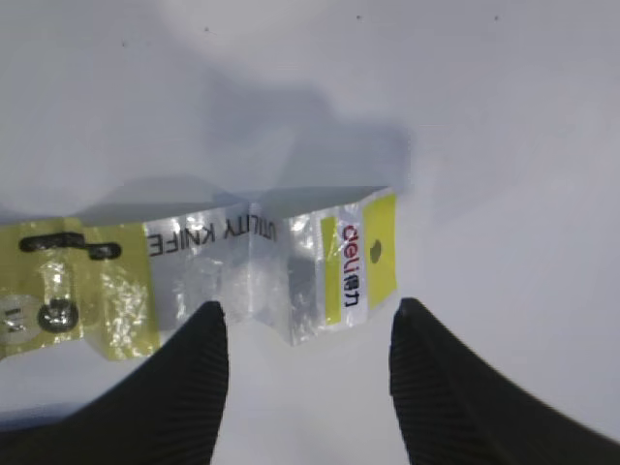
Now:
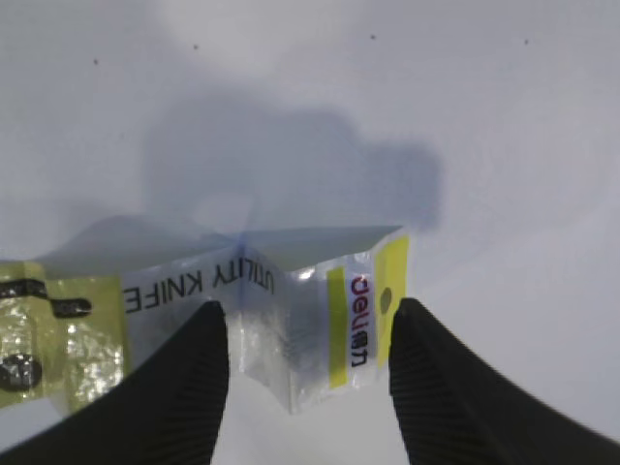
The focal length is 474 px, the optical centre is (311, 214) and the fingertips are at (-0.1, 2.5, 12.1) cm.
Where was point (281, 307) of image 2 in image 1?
[283, 254]
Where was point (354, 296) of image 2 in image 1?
[345, 243]
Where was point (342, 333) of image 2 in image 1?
[335, 276]
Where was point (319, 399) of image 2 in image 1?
[316, 334]
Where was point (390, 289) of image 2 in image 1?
[380, 241]
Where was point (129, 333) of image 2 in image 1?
[153, 273]
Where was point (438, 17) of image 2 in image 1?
out of view
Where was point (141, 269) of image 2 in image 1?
[163, 220]
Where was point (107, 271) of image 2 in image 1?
[134, 220]
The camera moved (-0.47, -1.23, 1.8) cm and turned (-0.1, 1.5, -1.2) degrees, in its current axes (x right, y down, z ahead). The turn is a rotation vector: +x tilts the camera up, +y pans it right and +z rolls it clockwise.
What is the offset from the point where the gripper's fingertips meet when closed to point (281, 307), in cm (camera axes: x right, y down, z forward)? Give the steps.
Same point in image 1: (283, 254)
Lens distortion: small
Corrected for the turn = (283, 254) rotated by (0.1, -1.5, 1.2) degrees = (270, 253)
Parallax in y = 253 - 307 = -54 px
Pixels from centre = 253 - 214 = 39 px
Depth = (focal length * move down - pixels from centre * move ahead) / parallax = (474 * (-1.23) - 39 * 1.8) / (-54) = (-583.02 - 70.2) / (-54) = -653.22 / (-54) = 12.1 cm
Right of the camera = (x - centre x) * depth / focal length = (281 - 311) * 12.1 / 474 = -0.8 cm
Down from the camera = (y - centre y) * depth / focal length = (307 - 214) * 12.1 / 474 = 2.4 cm
From the fingertips = (right, down, depth) - fingertips = (-0.8, 2.4, 12.1) - (-0.1, 2.5, 12.1) = (-0.7, -0.1, 0.0) cm
Between the fingers? yes
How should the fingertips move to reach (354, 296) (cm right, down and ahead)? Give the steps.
Same point in image 1: (345, 243)
Lens distortion: small
Corrected for the turn = (345, 243) rotated by (0.1, -1.5, 1.2) degrees = (332, 243)
Parallax in y = 243 - 296 = -53 px
Pixels from centre = 243 - 214 = 29 px
Depth = (focal length * move down - pixels from centre * move ahead) / parallax = (474 * (-1.23) - 29 * 1.8) / (-53) = (-583.02 - 52.2) / (-53) = -635.22 / (-53) = 12.0 cm
Right of the camera = (x - centre x) * depth / focal length = (354 - 311) * 12.0 / 474 = 1.1 cm
Down from the camera = (y - centre y) * depth / focal length = (296 - 214) * 12.0 / 474 = 2.1 cm
From the fingertips = (right, down, depth) - fingertips = (1.1, 2.1, 12.0) - (-0.1, 2.5, 12.1) = (1.2, -0.4, -0.1) cm
Between the fingers? yes
